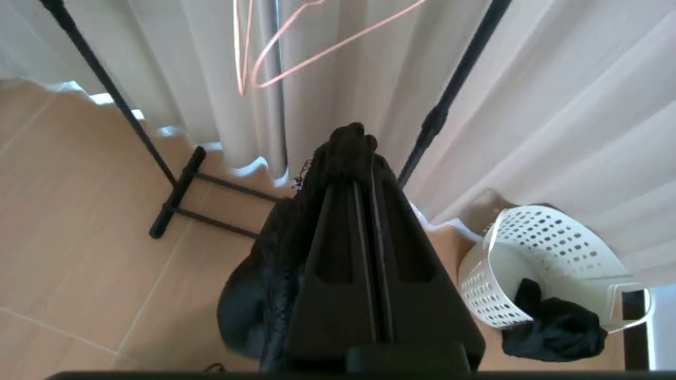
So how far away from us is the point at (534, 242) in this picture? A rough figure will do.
about 125 centimetres

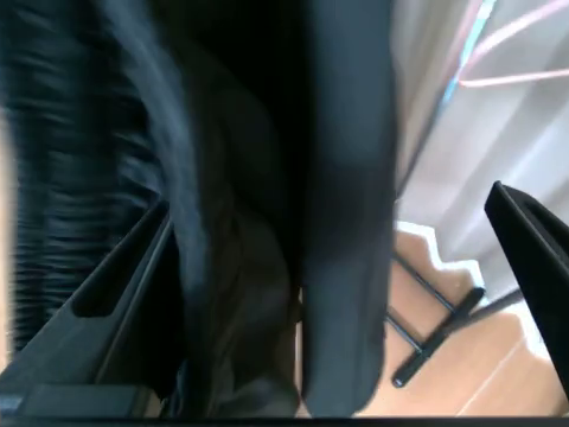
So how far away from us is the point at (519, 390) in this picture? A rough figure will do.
about 105 centimetres

